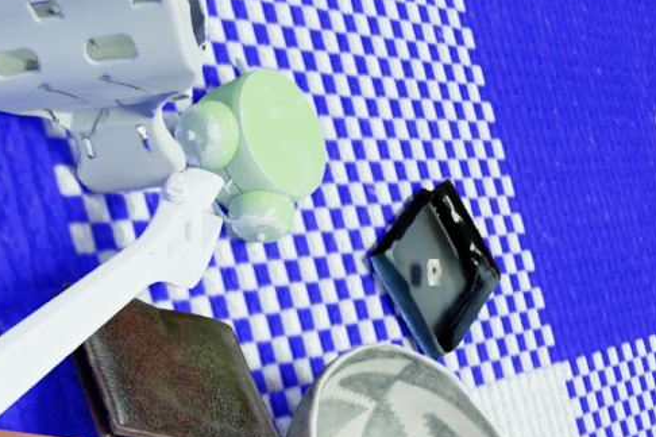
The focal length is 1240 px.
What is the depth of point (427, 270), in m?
0.852
